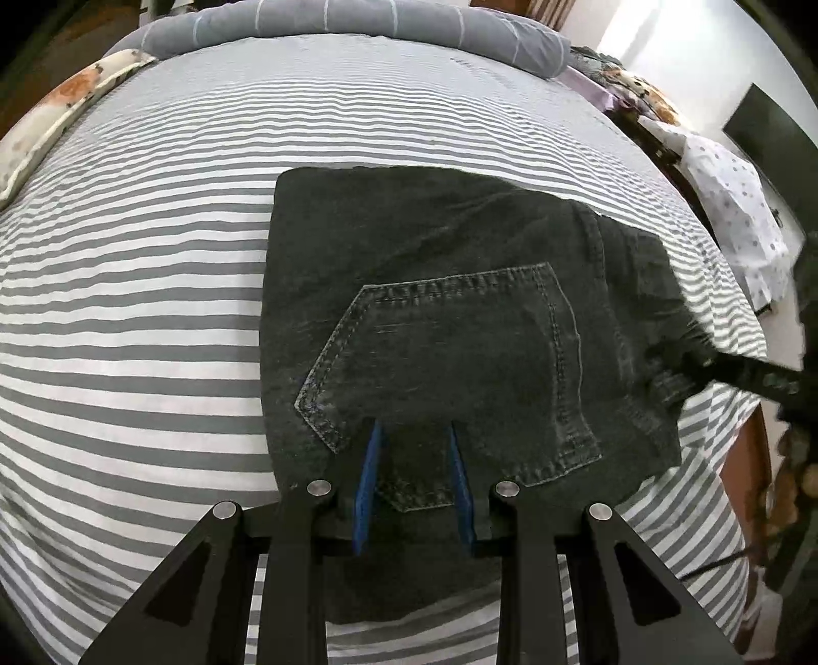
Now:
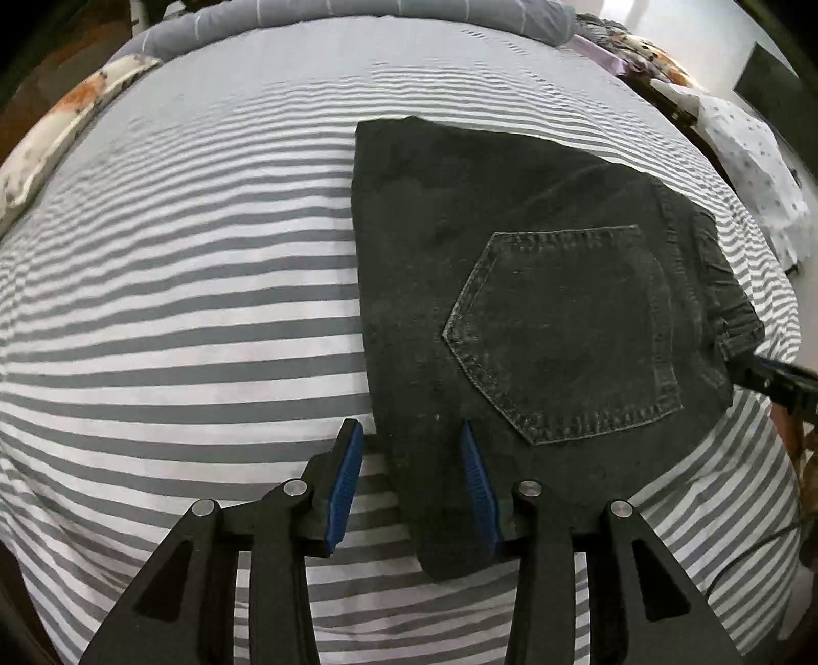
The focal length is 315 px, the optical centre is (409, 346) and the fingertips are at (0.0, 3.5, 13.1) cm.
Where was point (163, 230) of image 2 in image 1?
[123, 268]
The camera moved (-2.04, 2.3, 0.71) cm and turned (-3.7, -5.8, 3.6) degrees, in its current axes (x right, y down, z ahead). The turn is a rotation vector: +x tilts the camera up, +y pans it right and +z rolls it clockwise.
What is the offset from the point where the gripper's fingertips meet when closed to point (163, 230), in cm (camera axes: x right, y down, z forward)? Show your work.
Same point in image 1: (123, 268)
Lens distortion: too large to triangulate
Depth by eye ~ 14.0 cm
Right of the camera ~ -15.2 cm
Down from the camera ~ -7.1 cm
From the fingertips = (right, down, depth) - fingertips = (-15.2, -7.1, 14.0) - (0.0, 3.5, 13.1) = (-15.2, -10.6, 0.9) cm
Is that point where the fingertips would close? no
